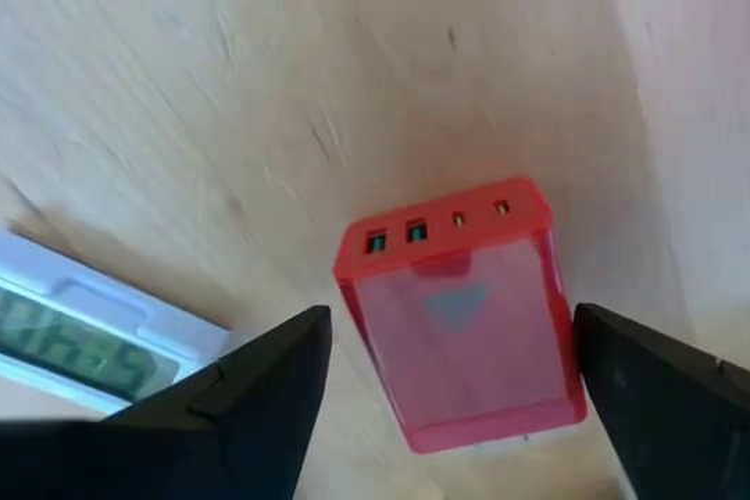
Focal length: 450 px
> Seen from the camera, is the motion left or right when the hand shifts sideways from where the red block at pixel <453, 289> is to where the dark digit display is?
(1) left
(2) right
1
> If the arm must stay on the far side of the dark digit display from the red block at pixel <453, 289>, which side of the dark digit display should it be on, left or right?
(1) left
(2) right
1
